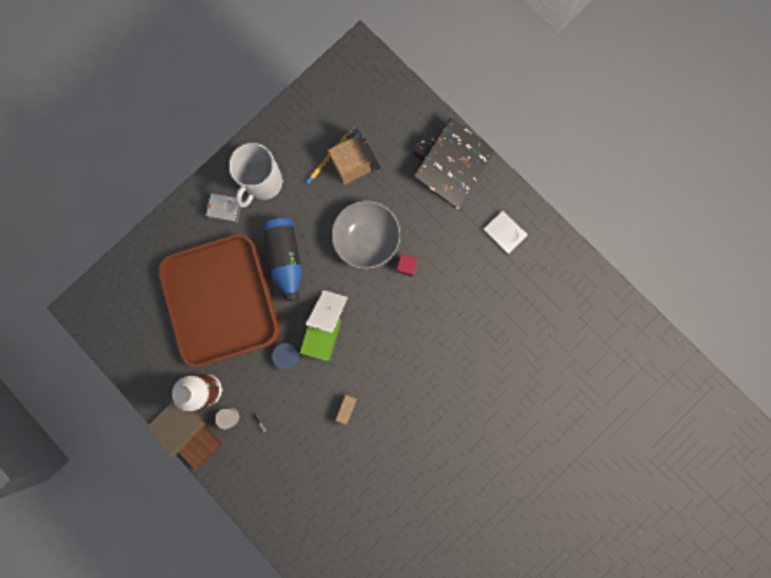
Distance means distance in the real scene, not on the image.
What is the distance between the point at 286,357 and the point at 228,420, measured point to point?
~0.165 m.
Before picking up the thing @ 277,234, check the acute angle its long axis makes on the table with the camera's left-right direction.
~78°.
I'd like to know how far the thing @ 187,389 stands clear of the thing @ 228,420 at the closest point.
~0.021 m.
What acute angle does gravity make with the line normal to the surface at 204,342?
~0°.
